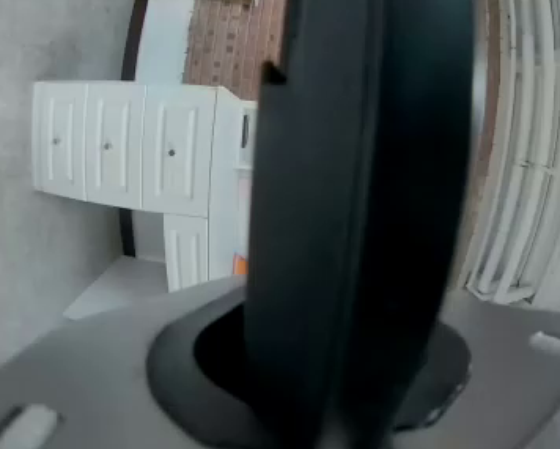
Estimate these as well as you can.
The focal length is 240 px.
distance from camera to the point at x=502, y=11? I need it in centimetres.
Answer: 83.4 cm
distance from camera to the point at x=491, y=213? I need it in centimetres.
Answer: 138.4 cm
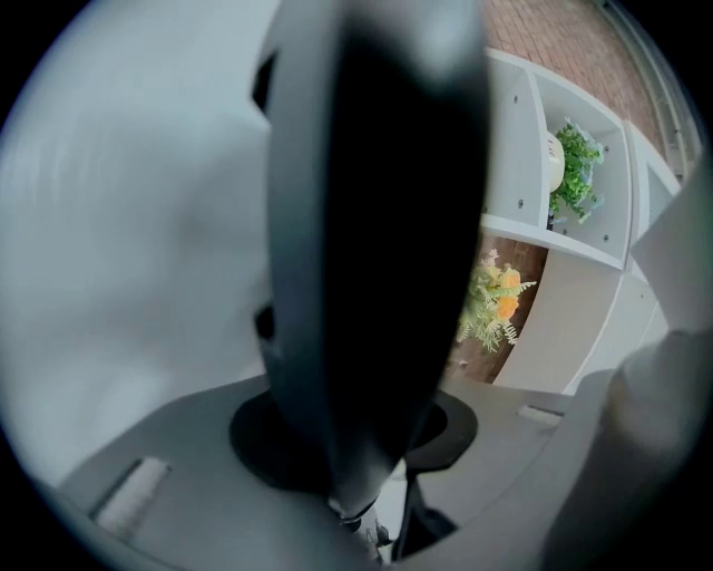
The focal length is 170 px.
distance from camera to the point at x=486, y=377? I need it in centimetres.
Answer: 56.6 cm
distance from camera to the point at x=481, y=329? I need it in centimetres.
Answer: 24.8 cm
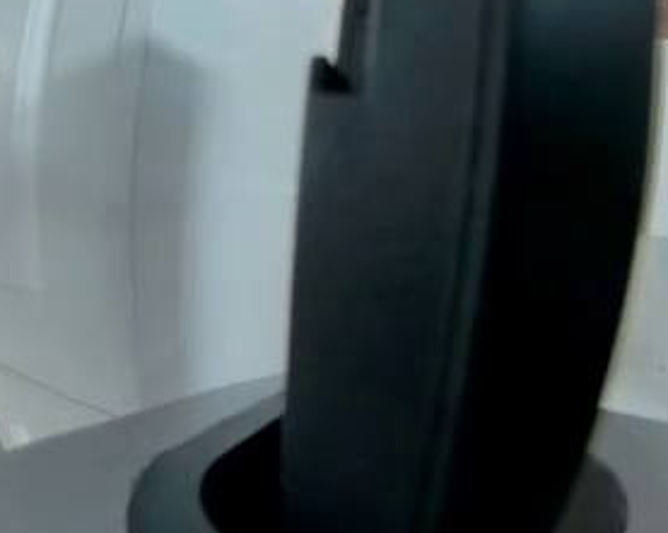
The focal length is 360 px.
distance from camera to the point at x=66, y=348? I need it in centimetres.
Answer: 18.3 cm
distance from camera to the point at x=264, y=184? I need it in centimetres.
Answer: 37.1 cm
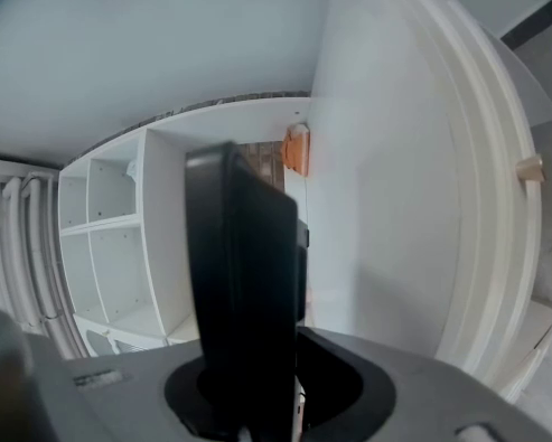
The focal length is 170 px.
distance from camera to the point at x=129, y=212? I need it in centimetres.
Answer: 69.3 cm
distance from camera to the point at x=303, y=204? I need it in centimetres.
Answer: 64.8 cm
